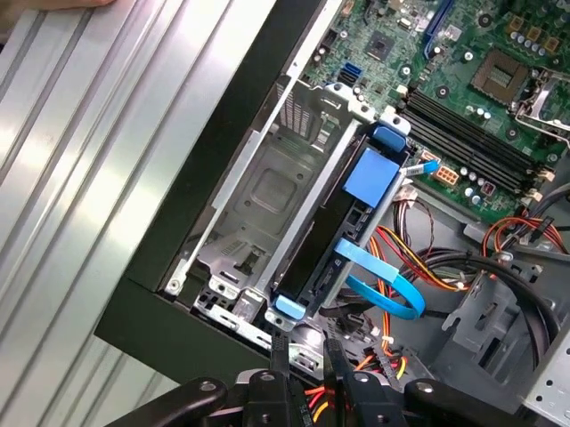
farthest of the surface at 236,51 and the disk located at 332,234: The surface at 236,51.
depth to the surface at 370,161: 7.4 inches.
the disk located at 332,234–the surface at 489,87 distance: 9.6 inches.
